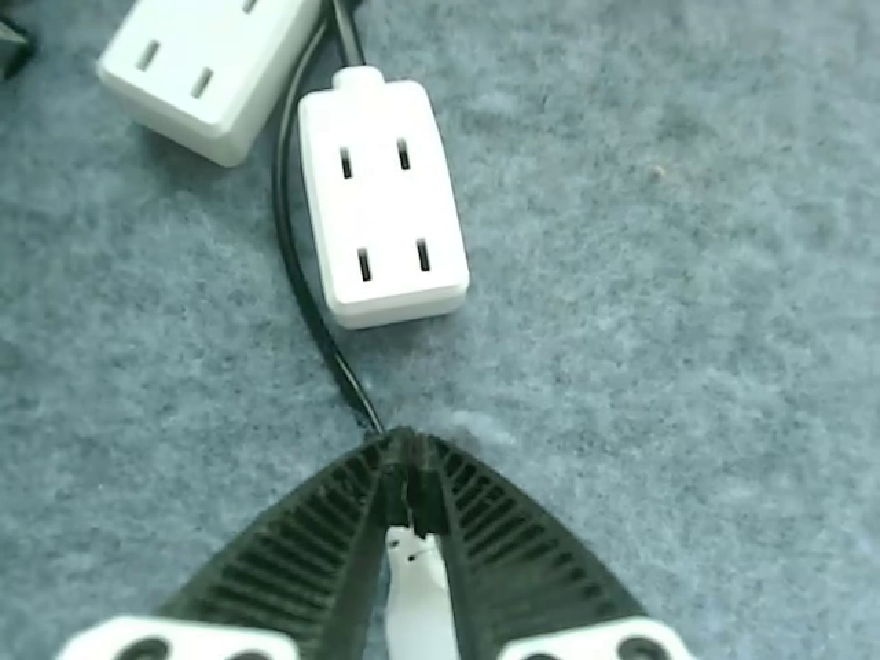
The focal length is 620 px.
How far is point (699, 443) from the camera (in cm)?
14.2
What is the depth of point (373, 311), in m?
0.127
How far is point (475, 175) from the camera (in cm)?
14.9
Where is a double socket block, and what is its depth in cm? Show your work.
Location: (382, 200)
Opposite edges: (356, 66), (403, 321)
Size in the image = sqrt((403 - 356)^2 + (321 - 66)^2) = 259 px
Physical size: about 5.8 cm
Distance = focal length * physical size / size in the image = 620 * 5.8 / 259 = 13.9 cm
